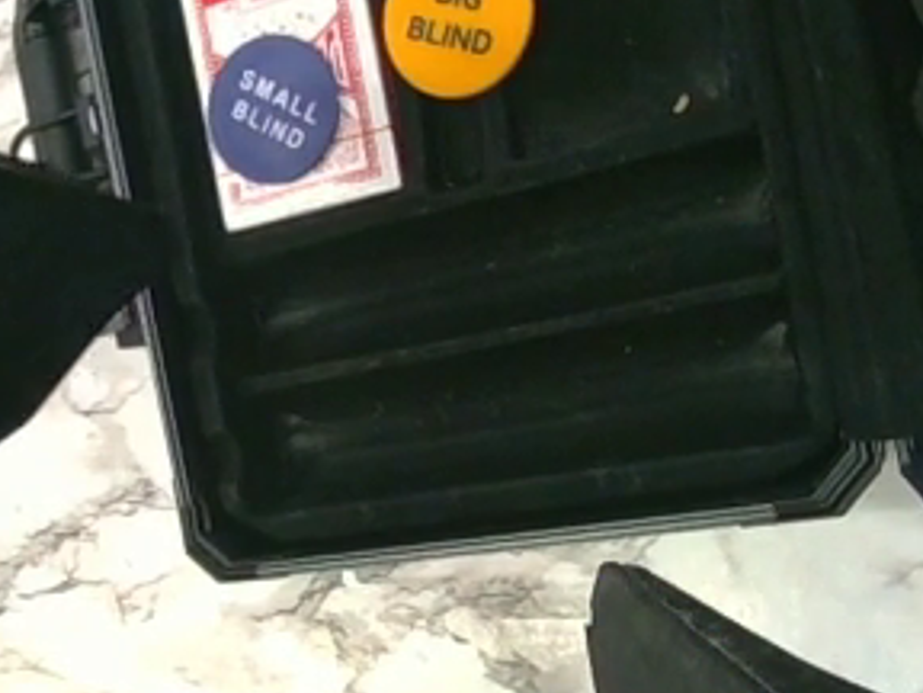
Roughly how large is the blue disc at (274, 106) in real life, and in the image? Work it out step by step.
Actual size ≈ 4.7 cm
Opposite edges: (274, 36), (274, 184)
Size in pixels = 184 - 36 = 148 px
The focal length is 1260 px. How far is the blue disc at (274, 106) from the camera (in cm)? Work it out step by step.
Depth = focal length · actual size / size in pixels = 1260 · 4.7 / 148 = 40.0 cm
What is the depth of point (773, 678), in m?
0.104
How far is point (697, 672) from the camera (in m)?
0.110
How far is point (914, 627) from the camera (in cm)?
36.9
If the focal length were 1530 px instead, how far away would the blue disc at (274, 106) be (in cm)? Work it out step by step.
Depth = focal length · actual size / size in pixels = 1530 · 4.7 / 148 = 48.6 cm
